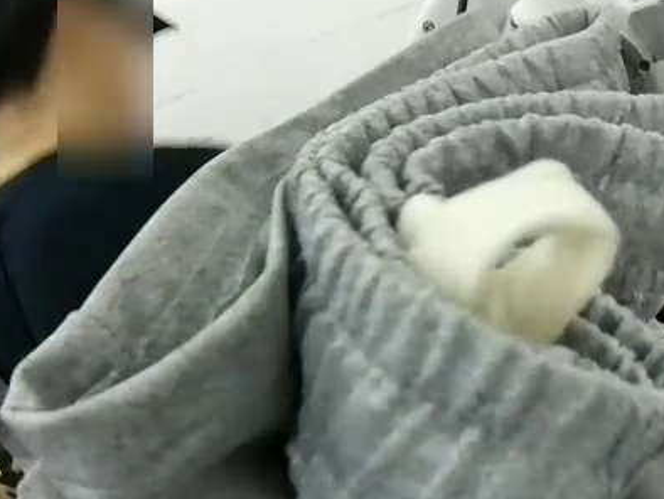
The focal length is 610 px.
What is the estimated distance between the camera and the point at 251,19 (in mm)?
1860

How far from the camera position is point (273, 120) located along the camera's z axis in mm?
2013

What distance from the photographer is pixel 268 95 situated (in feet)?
6.462

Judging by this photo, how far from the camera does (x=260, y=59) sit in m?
1.924

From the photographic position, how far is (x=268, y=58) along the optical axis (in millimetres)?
1905

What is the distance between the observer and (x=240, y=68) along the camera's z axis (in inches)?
77.45

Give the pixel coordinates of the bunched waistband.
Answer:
[482,348]

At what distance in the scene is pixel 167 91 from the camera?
213.5 centimetres

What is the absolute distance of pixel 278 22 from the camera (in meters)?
1.832
